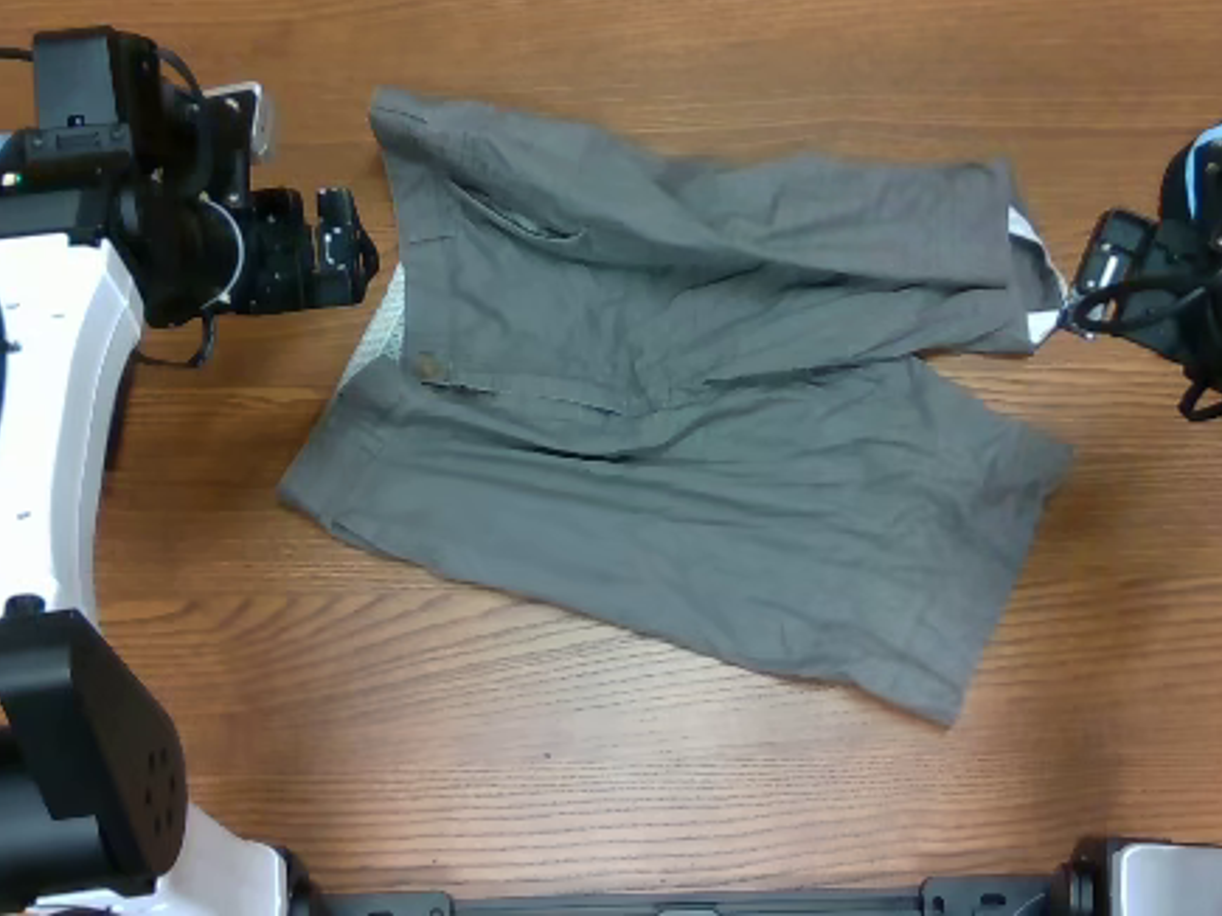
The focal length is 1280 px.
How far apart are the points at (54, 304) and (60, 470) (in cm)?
7.6
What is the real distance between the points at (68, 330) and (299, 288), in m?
0.21
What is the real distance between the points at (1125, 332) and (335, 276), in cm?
42.6
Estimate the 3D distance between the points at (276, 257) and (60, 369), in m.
0.23
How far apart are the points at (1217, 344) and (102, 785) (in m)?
0.52
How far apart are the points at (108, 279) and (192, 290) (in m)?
0.14
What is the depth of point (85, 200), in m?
0.54
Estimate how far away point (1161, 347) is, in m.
0.65
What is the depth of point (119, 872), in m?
0.46
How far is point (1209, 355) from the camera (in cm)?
63.4
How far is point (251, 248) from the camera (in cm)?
70.8
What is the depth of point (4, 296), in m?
0.51
